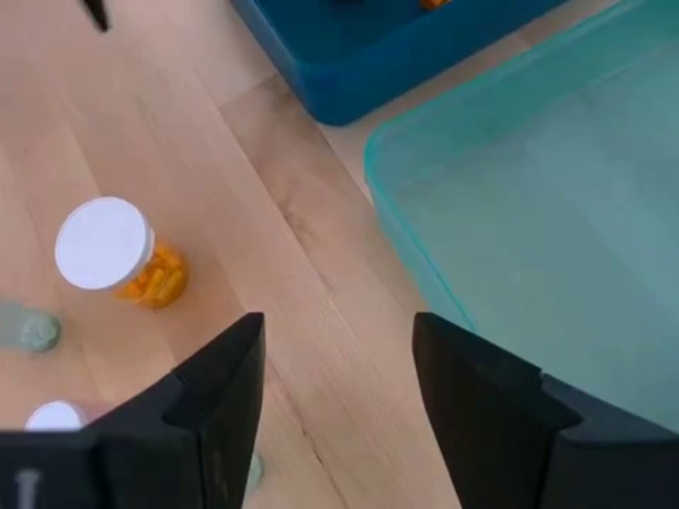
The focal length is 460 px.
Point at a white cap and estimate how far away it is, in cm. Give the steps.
Position in the image: (103, 242)
Opposite edges: (55, 243), (153, 243)
Size in pixels = 153 - 55 = 98 px
Real size ≈ 4.5 cm
Distance = focal length * real size / size in pixels = 460 * 4.5 / 98 = 21.1 cm
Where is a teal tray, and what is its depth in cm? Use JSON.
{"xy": [556, 181], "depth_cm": 25.0}
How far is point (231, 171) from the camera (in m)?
0.278
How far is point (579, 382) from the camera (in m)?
0.220
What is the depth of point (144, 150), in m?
0.290
